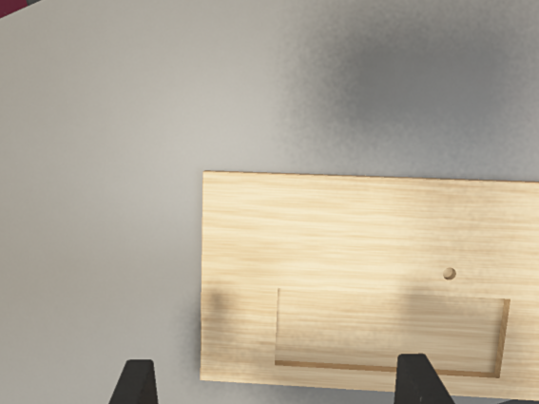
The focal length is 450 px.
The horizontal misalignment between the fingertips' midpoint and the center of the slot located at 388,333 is 7 cm.
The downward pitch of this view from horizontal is 81 degrees.
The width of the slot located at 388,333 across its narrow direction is 5 cm.
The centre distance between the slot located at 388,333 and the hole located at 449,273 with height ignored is 5 cm.
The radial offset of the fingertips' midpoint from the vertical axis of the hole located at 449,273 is 9 cm.
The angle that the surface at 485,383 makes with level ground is 0 degrees.
